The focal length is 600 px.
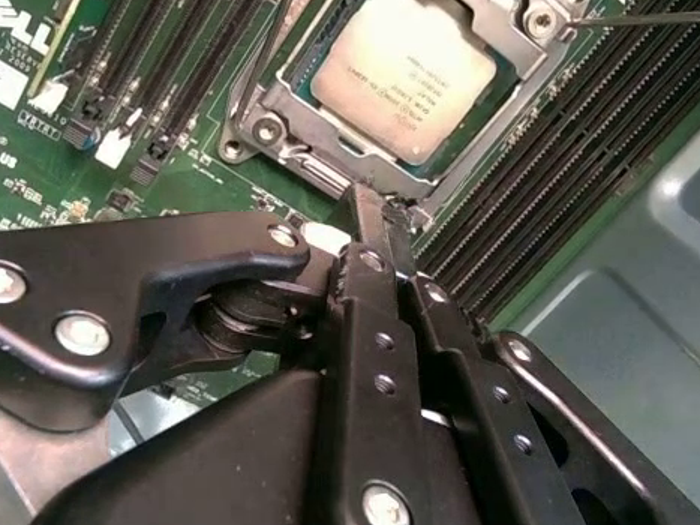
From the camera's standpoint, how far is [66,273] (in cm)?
7.5

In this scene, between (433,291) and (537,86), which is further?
(537,86)

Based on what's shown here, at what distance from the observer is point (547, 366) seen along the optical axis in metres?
0.121

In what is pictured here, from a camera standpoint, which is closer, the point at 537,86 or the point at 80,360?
the point at 80,360

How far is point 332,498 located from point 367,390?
20mm

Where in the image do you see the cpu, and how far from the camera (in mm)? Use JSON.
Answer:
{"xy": [414, 66], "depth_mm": 168}

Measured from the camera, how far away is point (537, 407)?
4.36 inches

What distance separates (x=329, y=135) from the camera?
17.6cm

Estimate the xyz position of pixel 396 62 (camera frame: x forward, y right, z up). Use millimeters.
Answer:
(167, 13, 56)

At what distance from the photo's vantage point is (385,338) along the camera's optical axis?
0.095 metres

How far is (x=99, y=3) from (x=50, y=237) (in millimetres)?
92

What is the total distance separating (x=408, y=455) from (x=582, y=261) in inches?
6.19

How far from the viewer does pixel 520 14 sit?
0.550 ft

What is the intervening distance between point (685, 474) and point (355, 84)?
13.0 centimetres

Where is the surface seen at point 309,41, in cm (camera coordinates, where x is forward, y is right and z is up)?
(16.7, -1.1, 6.3)

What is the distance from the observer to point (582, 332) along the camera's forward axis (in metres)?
0.196

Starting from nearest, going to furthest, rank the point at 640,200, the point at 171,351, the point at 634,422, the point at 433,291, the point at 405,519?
the point at 405,519 < the point at 171,351 < the point at 433,291 < the point at 634,422 < the point at 640,200

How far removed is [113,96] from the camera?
0.166 m
